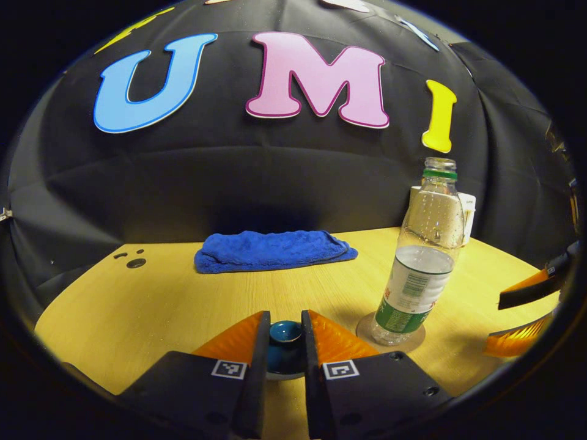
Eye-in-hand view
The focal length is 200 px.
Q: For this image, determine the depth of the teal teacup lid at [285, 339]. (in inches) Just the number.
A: 4.1
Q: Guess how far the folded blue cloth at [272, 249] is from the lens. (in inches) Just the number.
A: 16.7
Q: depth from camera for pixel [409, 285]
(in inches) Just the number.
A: 5.4
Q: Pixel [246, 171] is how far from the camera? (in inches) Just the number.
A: 15.7
